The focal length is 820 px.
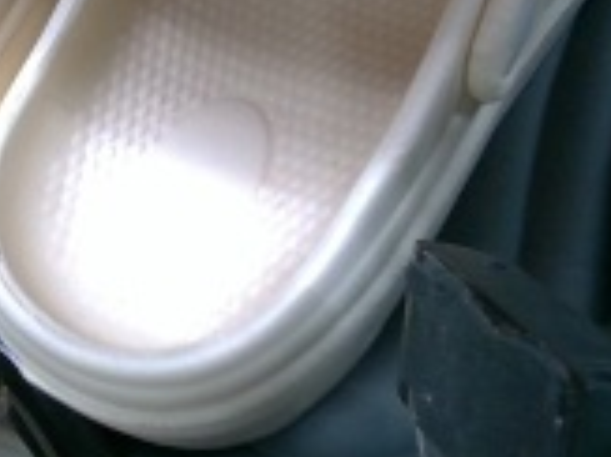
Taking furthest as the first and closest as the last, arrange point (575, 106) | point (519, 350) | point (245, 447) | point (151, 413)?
point (575, 106) > point (245, 447) > point (151, 413) > point (519, 350)

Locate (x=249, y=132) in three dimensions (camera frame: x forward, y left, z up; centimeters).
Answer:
(17.0, 1.2, 2.0)

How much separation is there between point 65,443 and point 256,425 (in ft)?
0.134

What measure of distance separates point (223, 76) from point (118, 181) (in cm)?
3.2

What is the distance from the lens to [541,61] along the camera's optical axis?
0.215 m

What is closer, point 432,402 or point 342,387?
point 432,402

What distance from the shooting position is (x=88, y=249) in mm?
157

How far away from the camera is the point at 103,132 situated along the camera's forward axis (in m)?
0.166

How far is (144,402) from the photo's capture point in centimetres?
14.2

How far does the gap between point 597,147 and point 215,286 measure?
10.4 centimetres

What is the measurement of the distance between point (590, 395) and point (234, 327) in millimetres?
76

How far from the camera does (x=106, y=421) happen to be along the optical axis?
0.149 m

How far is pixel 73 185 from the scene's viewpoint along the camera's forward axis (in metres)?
0.161

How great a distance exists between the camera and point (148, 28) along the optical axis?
17.2 cm

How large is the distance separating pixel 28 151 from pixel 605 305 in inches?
5.04

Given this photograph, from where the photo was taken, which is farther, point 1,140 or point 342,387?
point 342,387

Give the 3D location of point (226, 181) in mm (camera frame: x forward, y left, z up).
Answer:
(165, 16, 9)

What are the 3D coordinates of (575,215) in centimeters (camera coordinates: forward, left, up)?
(20.2, -5.9, 0.3)

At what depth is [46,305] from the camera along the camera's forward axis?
0.146 meters

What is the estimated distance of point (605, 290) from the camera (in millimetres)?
194

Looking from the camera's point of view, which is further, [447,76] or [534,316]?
[447,76]

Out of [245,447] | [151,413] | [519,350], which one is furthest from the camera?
[245,447]

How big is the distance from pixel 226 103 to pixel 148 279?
0.138ft
